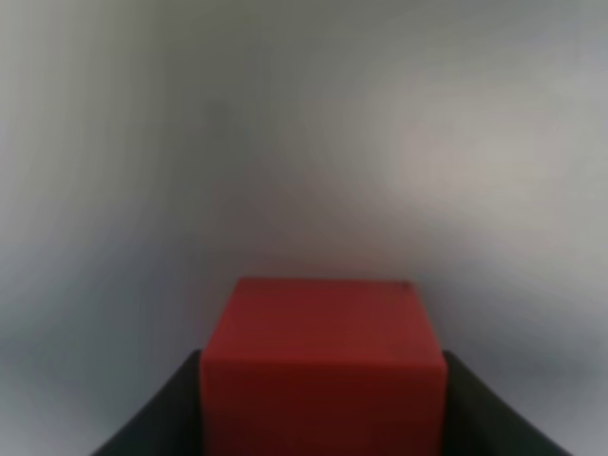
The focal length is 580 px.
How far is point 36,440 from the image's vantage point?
164 millimetres

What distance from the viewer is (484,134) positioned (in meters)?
0.13

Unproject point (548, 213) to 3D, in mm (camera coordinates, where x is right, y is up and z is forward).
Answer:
(57, 3, 134)

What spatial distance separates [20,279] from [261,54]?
8.4cm

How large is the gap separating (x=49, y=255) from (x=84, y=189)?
0.067 ft

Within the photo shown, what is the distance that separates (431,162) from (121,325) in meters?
0.09

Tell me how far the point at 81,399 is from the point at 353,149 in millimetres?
100

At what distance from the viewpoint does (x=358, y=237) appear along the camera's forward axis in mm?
137

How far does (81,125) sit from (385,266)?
0.256 feet

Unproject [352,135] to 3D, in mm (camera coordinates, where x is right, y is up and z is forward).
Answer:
(11, 20, 132)

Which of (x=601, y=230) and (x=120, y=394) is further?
(x=120, y=394)

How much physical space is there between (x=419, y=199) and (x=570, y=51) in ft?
0.14

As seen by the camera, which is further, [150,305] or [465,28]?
[150,305]

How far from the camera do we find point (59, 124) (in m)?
0.14

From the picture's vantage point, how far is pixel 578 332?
140 mm

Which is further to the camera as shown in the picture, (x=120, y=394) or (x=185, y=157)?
(x=120, y=394)

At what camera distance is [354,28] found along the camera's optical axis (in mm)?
127

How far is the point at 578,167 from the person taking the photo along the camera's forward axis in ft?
0.43

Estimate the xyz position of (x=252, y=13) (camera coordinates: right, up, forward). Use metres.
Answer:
(-0.011, 0.046, 0.126)

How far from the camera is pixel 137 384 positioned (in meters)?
0.15

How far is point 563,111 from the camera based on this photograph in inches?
4.99
